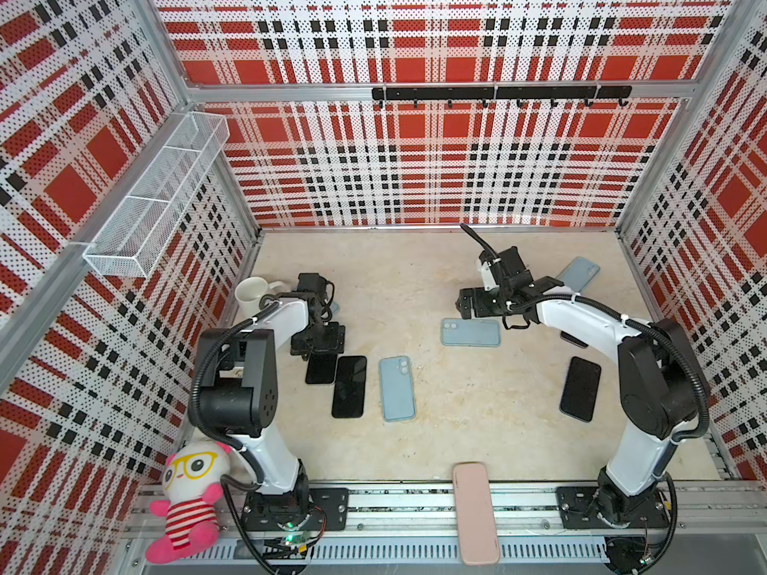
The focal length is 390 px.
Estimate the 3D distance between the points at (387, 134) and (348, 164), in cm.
15.2
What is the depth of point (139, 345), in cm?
77.8
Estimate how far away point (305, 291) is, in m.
0.800
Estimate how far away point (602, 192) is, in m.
1.181
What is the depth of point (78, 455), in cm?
63.9
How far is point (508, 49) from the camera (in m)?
0.859
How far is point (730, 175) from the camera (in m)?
0.843
